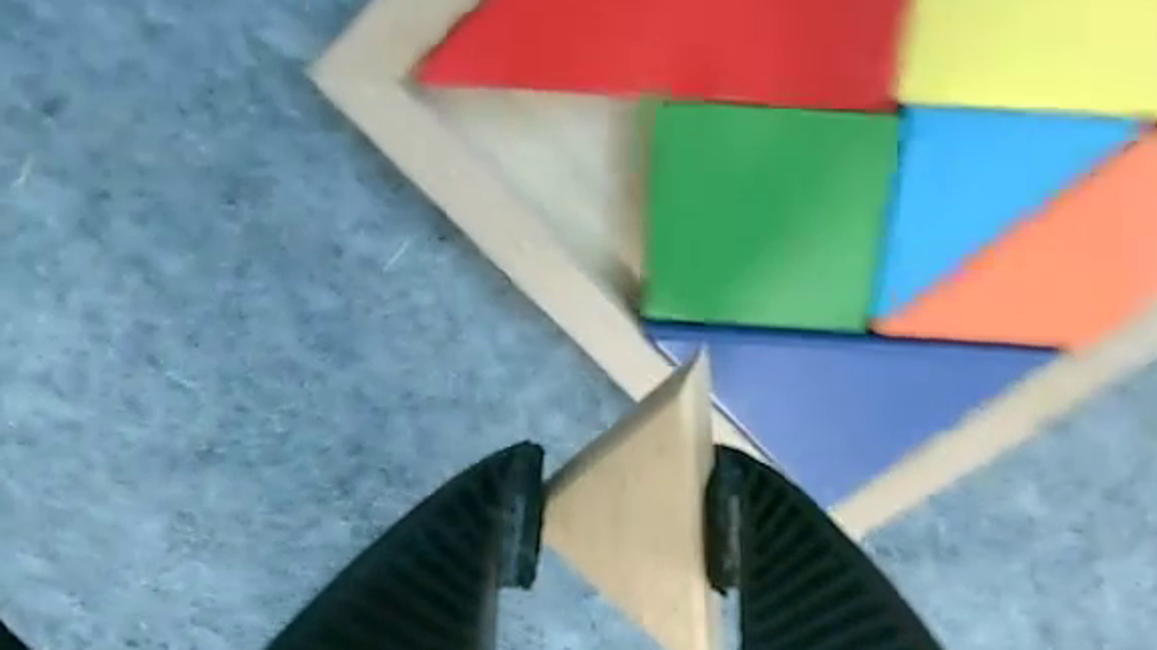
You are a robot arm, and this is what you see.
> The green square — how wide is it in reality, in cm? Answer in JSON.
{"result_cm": 3.6}
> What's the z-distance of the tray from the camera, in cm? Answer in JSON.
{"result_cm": 13.7}
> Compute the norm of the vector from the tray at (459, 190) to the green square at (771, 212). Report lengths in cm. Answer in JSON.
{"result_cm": 4.7}
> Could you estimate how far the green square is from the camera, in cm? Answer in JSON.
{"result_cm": 13.5}
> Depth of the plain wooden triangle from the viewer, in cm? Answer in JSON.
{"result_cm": 11.9}
